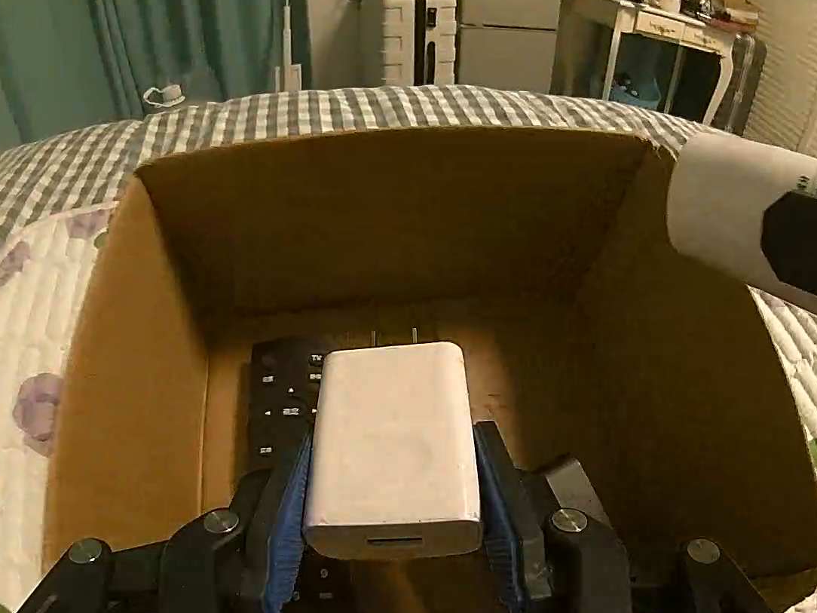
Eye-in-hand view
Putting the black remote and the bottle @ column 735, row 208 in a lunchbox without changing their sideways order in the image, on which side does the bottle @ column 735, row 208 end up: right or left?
right
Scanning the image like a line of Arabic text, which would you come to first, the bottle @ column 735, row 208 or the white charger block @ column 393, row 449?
the bottle
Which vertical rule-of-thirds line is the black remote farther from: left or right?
right
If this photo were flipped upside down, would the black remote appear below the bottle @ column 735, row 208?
no
